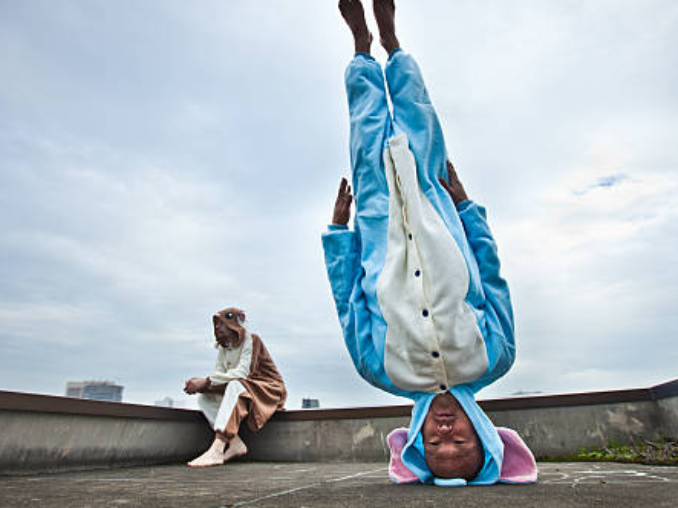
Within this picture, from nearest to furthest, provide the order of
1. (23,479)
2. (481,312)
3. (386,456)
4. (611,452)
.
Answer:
(481,312) < (23,479) < (611,452) < (386,456)

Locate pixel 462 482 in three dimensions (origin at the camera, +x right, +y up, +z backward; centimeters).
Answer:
(52, -95, -173)

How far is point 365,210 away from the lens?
1993 millimetres

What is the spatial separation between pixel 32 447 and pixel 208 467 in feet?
4.10

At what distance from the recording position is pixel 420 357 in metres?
1.67

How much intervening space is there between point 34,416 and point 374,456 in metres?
2.79

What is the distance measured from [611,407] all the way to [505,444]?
2163 millimetres

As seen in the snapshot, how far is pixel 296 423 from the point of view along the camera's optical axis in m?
4.38

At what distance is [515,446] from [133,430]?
302cm

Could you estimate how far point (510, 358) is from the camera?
177 centimetres

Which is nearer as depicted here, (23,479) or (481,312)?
(481,312)

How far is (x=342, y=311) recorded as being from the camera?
1960 mm

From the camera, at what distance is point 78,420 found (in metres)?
2.96

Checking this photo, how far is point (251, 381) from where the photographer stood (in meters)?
4.13

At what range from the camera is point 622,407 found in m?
3.33

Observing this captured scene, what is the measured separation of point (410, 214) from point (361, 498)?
3.51ft

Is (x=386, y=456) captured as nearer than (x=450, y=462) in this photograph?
No

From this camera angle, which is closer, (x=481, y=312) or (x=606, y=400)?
(x=481, y=312)

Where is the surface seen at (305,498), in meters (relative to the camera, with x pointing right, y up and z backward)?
(-0.11, -0.86, -1.50)

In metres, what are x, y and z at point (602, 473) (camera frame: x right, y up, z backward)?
(1.32, -1.09, -2.04)

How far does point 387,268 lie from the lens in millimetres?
1734

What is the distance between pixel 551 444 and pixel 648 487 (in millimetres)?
2343

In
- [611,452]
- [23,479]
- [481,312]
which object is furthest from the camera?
[611,452]
